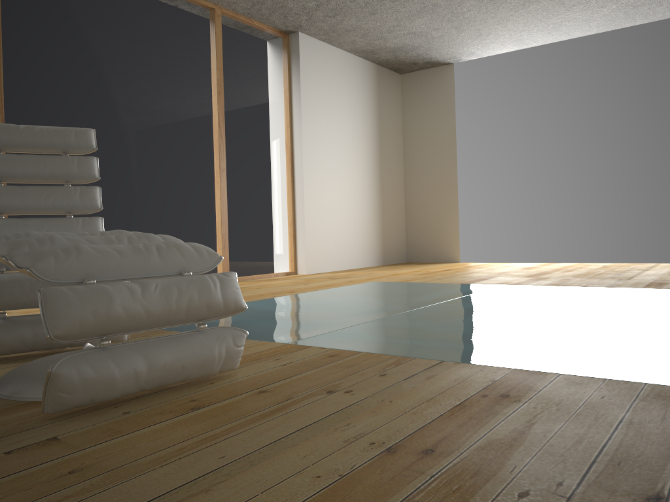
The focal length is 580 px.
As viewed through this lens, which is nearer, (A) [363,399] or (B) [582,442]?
(B) [582,442]

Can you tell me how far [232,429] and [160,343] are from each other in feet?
1.29

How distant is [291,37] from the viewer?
5.89m

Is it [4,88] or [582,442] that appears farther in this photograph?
[4,88]

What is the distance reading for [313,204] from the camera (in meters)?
5.96

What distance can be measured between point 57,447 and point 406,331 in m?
1.45

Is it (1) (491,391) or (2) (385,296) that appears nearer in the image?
(1) (491,391)

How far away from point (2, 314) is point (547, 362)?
1.81m

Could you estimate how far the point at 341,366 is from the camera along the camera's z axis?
1760 millimetres

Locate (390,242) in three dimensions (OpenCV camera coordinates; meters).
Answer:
(0.69, 0.11, 7.21)

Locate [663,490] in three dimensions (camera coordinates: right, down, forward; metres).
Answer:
(0.50, 0.39, 0.88)

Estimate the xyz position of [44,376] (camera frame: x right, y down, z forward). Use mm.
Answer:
(-781, 384, 1562)

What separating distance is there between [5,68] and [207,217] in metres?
1.88

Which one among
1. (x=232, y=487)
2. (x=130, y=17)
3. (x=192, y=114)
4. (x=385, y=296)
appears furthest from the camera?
(x=192, y=114)

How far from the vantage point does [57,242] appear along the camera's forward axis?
1570 millimetres

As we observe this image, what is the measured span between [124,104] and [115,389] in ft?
11.2

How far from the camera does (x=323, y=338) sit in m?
2.24

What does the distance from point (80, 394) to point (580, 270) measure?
4780 millimetres

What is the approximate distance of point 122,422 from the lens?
128 centimetres

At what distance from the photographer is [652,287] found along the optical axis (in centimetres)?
368

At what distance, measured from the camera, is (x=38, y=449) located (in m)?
1.13

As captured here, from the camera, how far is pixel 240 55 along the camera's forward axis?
536 cm

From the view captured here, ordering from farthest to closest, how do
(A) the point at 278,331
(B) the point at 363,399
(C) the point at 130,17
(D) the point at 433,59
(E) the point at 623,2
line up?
(D) the point at 433,59, (E) the point at 623,2, (C) the point at 130,17, (A) the point at 278,331, (B) the point at 363,399
